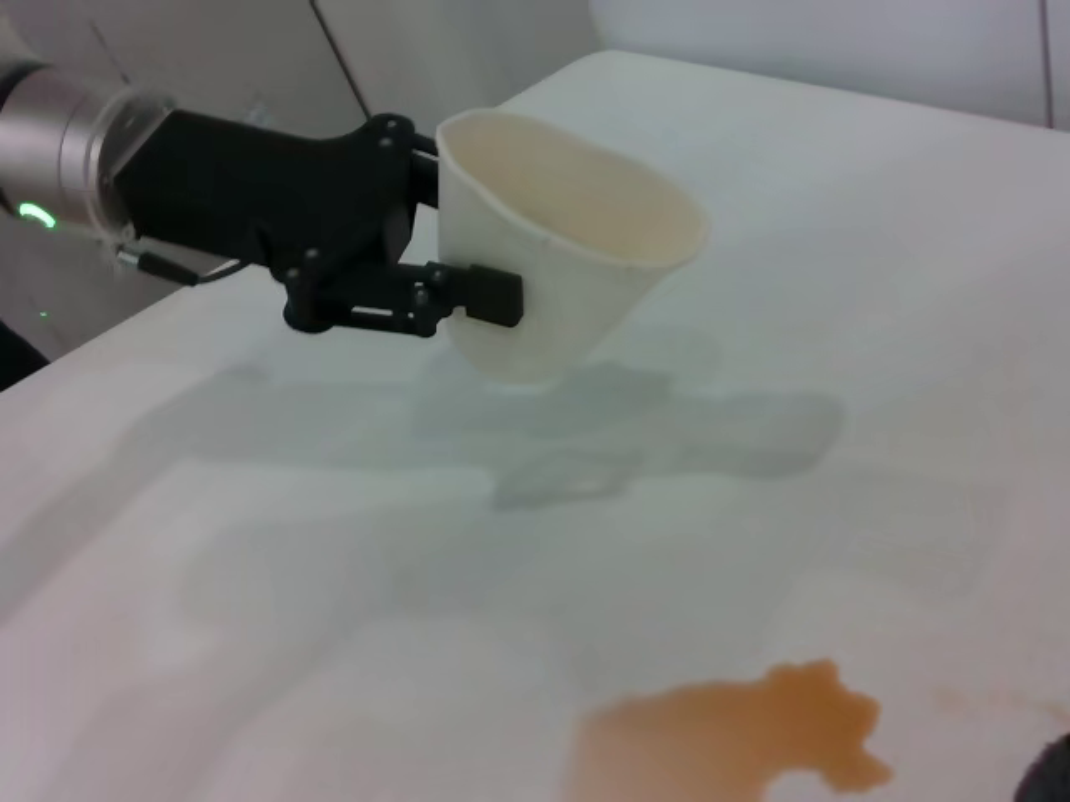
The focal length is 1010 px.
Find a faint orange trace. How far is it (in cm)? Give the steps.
Pixel: (719, 742)
Opposite edges: (576, 751), (875, 723)
Size in the image = √((875 − 576)² + (751 − 723)²) = 300 px
Real size ≈ 9.0 cm
Distance from the camera = focal length × real size / size in the image = 1010 × 9.0 / 300 = 30.3 cm
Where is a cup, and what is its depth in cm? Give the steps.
Pixel: (540, 204)
Opposite edges: (440, 248), (704, 240)
Size in the image = √((704 − 440)² + (248 − 240)²) = 264 px
Real size ≈ 9.0 cm
Distance from the camera = focal length × real size / size in the image = 1010 × 9.0 / 264 = 34.4 cm
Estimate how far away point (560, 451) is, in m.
0.435
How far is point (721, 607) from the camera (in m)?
0.344
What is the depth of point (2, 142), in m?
0.320
